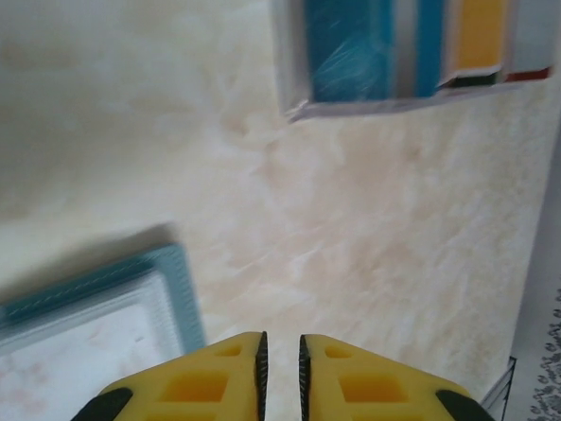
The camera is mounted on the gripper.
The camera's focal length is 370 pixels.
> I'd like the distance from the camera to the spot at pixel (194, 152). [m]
0.147 meters
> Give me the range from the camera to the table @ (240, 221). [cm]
16.9 centimeters
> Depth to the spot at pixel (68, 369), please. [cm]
11.5 centimeters
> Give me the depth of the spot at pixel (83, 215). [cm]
12.4 centimeters
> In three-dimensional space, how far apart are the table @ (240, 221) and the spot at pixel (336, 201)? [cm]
6.7 centimeters
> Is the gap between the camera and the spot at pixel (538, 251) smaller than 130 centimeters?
yes
